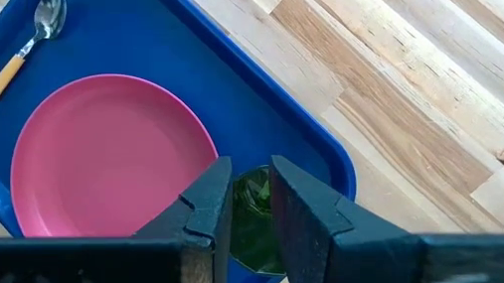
How far off are the gripper fingertips from the cup at [252, 223]? (in millimeters) Answer in a sentence.

Distance from the claw tips to the cup at [252, 223] is estimated at 262 mm.

